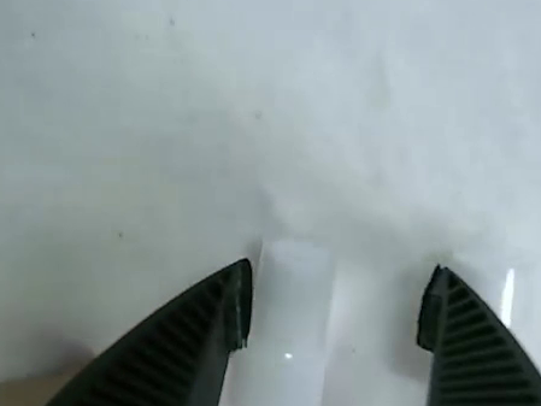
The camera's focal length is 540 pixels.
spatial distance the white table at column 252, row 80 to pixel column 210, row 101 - 12 mm.
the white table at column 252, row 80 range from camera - 135 mm.
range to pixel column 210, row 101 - 138 mm.
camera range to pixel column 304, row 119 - 136 mm.
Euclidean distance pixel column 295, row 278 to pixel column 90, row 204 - 58 mm.
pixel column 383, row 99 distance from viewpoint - 133 mm.
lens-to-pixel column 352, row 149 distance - 135 mm.
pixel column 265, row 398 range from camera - 143 mm.
